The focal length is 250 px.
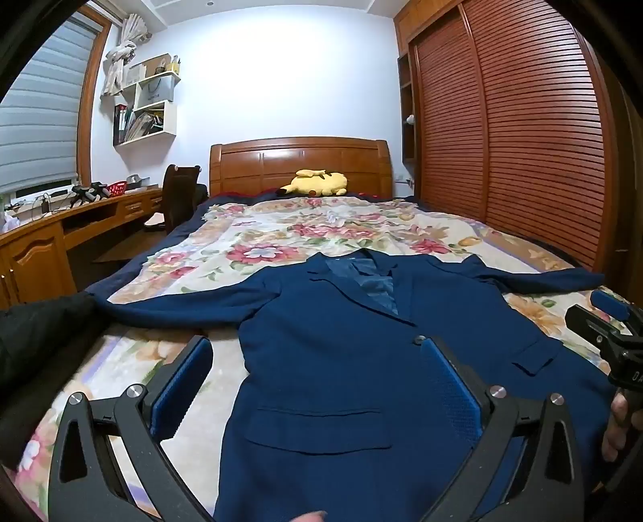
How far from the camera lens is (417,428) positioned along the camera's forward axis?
7.03 inches

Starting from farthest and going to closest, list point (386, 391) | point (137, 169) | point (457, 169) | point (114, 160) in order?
point (137, 169) > point (114, 160) > point (457, 169) > point (386, 391)

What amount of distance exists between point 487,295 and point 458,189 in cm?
104.5

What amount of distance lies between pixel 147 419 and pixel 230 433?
0.490 feet

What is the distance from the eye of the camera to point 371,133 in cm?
177.3

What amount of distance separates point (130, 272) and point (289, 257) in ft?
1.53

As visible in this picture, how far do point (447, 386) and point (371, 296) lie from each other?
13.87 inches

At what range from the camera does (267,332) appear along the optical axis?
0.32 m

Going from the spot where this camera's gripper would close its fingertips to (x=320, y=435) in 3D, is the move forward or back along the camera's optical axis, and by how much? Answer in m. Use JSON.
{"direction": "forward", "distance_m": 0.047}

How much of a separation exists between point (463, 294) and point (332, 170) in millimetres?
1583

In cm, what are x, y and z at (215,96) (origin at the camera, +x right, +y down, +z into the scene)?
(-79.6, -138.2, 150.7)

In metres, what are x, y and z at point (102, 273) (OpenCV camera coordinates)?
(-1.078, 0.016, 0.919)

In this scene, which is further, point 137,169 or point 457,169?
point 137,169

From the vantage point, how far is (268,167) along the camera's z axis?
67.08 inches

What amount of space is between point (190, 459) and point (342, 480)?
0.13 m

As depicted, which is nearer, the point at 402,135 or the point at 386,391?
the point at 386,391

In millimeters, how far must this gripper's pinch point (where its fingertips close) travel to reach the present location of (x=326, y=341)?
175

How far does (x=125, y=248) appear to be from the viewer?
41.66 inches

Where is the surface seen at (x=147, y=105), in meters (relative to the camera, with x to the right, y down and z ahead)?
(-1.282, -1.259, 1.259)

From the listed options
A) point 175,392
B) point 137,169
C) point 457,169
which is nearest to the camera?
point 175,392

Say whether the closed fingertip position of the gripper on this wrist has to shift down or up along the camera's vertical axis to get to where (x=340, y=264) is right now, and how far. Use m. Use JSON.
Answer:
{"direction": "up", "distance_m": 0.048}

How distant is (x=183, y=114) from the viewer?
1.51m

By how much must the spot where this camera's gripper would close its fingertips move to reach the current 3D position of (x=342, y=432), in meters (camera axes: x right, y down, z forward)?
(0.024, 0.106, 0.052)

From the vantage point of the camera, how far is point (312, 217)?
1.21 meters

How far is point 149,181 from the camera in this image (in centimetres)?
167.1

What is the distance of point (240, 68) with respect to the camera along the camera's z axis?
4.742 ft
